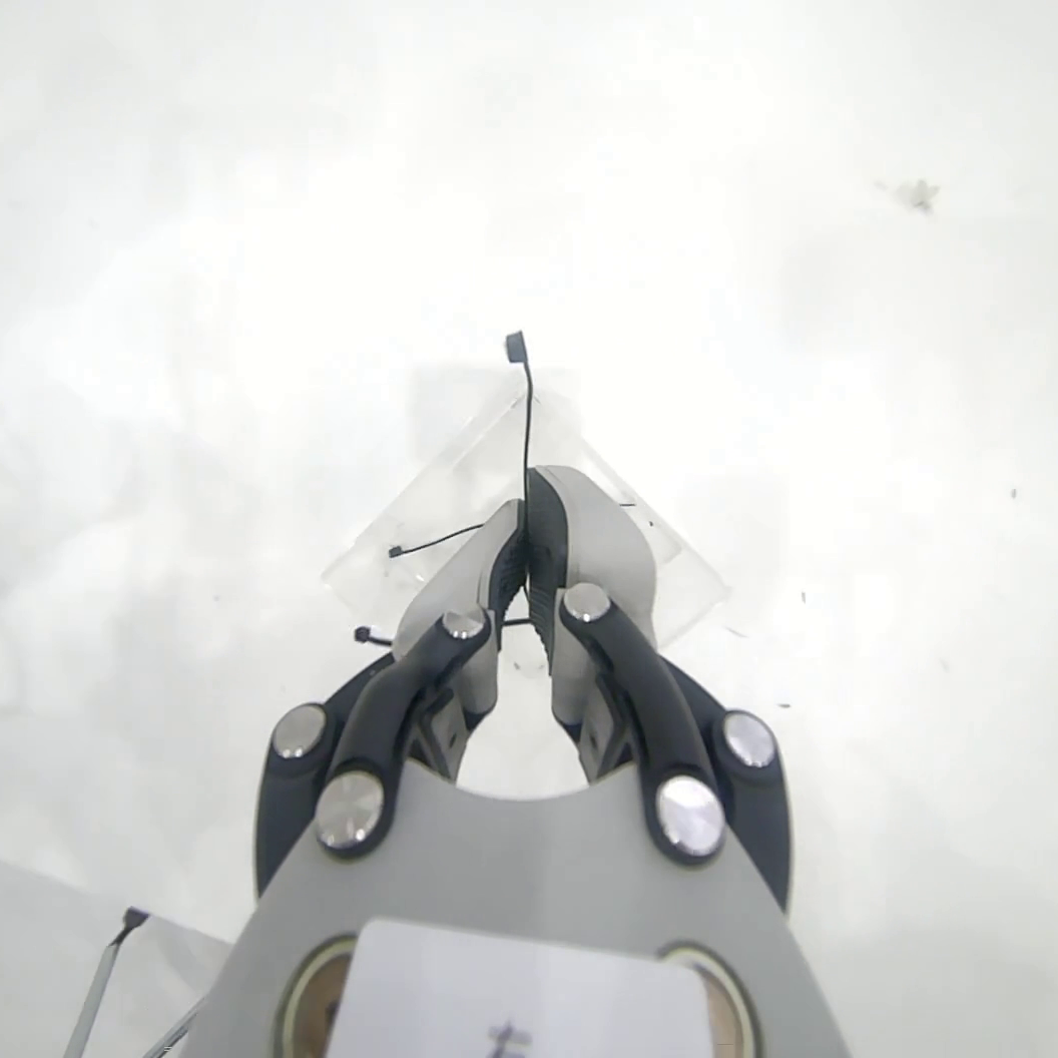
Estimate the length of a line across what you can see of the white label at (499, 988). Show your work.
Actual span ≈ 3.7 cm
Edge pixels: (345, 988), (703, 988)
Span in pixels = 703 − 345 = 358 px
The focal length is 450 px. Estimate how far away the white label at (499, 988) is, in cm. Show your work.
Distance from the camera = focal length × actual span / span in pixels = 450 × 3.7 / 358 = 4.7 cm
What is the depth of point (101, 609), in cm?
20.3
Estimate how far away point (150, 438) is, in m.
0.189
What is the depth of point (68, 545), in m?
0.200
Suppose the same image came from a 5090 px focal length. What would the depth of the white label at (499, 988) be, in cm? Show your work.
Distance from the camera = focal length × actual span / span in pixels = 5090 × 3.7 / 358 = 52.6 cm
